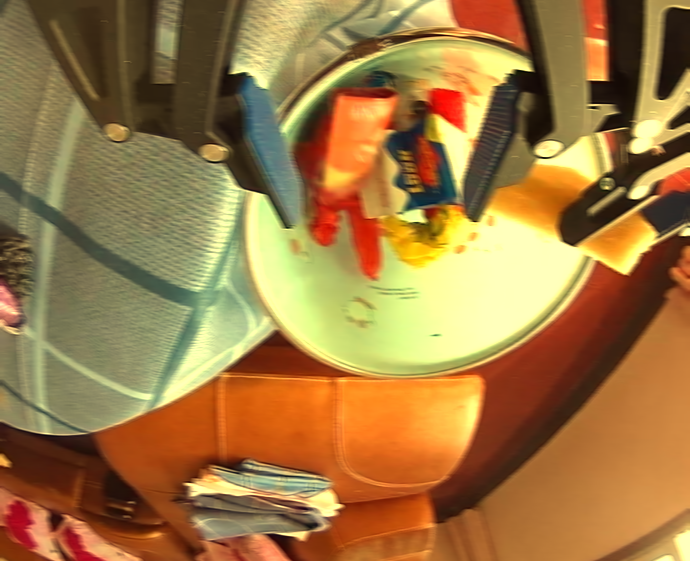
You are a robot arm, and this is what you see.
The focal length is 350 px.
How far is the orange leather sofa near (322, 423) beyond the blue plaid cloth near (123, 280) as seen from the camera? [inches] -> 21.5
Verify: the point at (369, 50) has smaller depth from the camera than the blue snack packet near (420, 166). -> Yep
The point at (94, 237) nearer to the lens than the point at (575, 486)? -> Yep
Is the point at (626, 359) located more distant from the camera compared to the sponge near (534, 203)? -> Yep
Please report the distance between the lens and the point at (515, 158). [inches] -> 3.1
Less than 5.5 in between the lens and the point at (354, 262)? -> Nope
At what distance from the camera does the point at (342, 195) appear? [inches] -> 11.0
